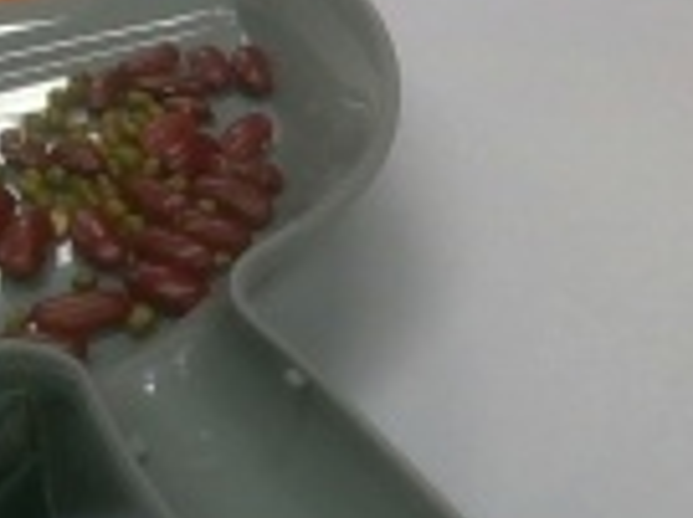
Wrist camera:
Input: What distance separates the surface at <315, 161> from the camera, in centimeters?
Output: About 22.8 cm.
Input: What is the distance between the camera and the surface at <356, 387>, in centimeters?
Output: About 19.1 cm.
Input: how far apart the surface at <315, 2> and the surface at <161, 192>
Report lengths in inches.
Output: About 2.7 in.
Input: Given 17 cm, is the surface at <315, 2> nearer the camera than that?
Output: No.
